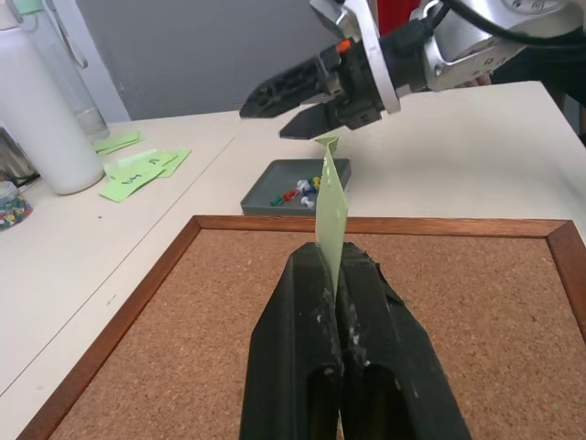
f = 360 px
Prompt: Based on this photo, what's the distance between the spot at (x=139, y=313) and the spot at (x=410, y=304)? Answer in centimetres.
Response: From the spot at (x=139, y=313) to the spot at (x=410, y=304) it is 18.2 cm.

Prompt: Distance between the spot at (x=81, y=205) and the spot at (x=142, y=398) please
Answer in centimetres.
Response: The spot at (x=81, y=205) and the spot at (x=142, y=398) are 33.7 cm apart.

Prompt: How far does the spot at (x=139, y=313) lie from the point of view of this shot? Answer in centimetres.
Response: From the viewpoint of this photo, the spot at (x=139, y=313) is 25.2 cm away.

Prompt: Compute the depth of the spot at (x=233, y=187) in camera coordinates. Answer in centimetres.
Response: The camera sees the spot at (x=233, y=187) at a depth of 40.3 cm.

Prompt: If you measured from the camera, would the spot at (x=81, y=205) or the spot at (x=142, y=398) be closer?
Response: Measured from the camera, the closer of the spot at (x=81, y=205) and the spot at (x=142, y=398) is the spot at (x=142, y=398).

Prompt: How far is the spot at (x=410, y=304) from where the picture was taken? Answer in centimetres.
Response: From the lens, the spot at (x=410, y=304) is about 20.9 cm away.

